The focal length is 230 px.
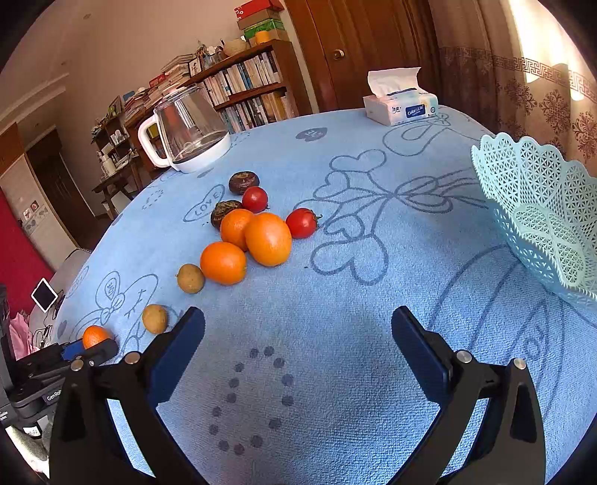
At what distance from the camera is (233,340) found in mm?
150

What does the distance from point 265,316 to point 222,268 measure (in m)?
0.051

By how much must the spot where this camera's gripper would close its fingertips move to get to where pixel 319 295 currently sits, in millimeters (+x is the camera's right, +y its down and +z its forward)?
(16, 0, 31)

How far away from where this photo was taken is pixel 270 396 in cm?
11.4

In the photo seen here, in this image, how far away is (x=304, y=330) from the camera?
144 millimetres

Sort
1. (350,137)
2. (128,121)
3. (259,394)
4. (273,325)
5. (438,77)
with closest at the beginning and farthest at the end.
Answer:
(259,394), (273,325), (350,137), (438,77), (128,121)

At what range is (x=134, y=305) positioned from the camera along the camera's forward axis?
0.670 feet

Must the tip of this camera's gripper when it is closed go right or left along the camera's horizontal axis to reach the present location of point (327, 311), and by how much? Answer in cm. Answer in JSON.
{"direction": "right", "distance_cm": 2.0}

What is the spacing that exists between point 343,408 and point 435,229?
15.3 centimetres

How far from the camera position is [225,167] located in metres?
0.392

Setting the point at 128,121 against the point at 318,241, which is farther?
the point at 128,121

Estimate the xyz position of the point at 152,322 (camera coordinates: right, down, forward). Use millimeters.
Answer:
(-124, 68, 162)

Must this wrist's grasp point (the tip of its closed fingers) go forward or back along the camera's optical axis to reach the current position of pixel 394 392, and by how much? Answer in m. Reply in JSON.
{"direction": "back", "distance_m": 0.031}

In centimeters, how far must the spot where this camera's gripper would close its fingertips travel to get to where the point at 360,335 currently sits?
4.4

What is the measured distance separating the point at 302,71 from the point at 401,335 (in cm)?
148.4

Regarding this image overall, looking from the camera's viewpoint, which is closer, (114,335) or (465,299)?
(465,299)

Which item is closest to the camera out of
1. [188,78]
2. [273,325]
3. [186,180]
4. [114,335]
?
[273,325]

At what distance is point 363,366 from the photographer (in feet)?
0.378

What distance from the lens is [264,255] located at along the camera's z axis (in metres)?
0.180

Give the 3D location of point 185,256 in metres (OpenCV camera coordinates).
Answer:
(-0.125, 0.014, 0.240)

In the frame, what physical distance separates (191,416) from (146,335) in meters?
0.096

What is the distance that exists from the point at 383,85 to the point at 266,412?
1.611 feet

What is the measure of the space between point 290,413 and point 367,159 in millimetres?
283

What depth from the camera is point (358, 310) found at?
0.142 m

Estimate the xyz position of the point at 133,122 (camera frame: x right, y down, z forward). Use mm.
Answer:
(-1431, -1076, 1424)

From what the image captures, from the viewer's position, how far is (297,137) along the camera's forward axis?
1.317 feet

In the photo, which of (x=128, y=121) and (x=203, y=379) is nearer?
(x=203, y=379)
